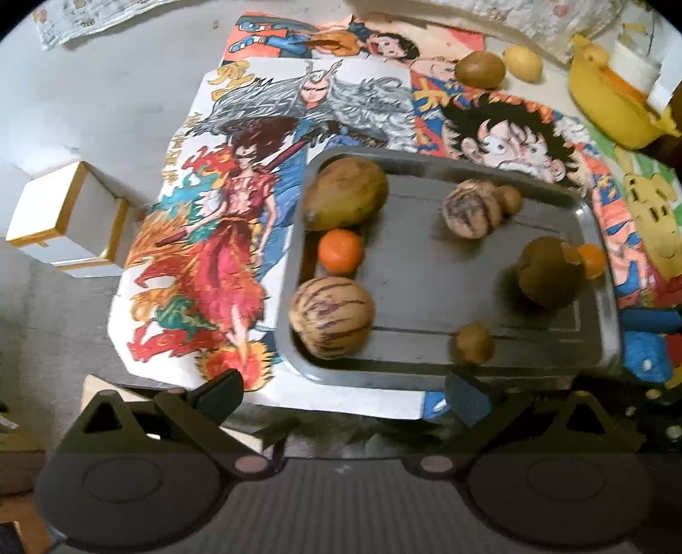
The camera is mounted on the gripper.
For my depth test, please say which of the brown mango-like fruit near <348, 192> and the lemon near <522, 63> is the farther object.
The lemon is further away.

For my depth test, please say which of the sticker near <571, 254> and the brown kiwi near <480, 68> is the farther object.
The brown kiwi is further away.

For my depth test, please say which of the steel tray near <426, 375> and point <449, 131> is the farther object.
Point <449, 131> is further away.

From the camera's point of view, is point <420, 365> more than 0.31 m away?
Nope.

